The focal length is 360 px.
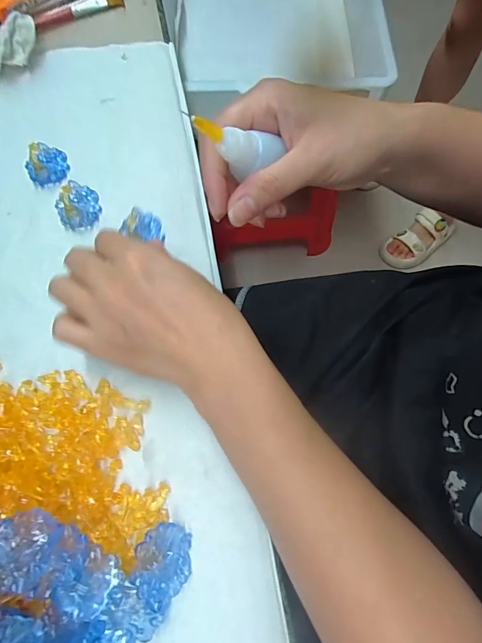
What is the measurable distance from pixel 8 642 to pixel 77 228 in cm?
24.0

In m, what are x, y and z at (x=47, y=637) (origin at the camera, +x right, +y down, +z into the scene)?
(-0.093, 0.151, 0.167)

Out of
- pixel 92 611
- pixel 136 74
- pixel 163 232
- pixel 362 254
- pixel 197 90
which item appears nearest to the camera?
pixel 92 611

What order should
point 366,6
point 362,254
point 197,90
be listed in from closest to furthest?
point 197,90 < point 362,254 < point 366,6

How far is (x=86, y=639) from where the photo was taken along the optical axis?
0.172 m

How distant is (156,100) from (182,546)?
33.3 cm

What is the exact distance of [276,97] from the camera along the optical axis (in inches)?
7.12

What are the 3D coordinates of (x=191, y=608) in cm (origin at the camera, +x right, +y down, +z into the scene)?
(-2.7, 15.6, 18.9)

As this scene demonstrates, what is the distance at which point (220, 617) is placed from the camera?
18.8cm

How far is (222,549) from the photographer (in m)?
0.198

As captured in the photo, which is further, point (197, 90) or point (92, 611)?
point (197, 90)

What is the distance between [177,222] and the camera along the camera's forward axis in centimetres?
26.5

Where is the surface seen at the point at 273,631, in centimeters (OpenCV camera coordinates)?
(1.8, 16.7, 18.6)

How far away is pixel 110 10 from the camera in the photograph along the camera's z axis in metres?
0.340

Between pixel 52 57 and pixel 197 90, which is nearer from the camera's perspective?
pixel 52 57

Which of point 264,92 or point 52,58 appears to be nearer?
point 264,92

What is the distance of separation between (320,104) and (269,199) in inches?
2.14

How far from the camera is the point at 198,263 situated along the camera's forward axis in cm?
25.2

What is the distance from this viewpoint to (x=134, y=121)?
303mm

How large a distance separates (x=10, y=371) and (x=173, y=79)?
26.7cm

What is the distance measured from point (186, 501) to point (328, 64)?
36.13 inches

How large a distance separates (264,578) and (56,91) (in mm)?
399

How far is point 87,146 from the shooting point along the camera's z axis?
29.6 cm
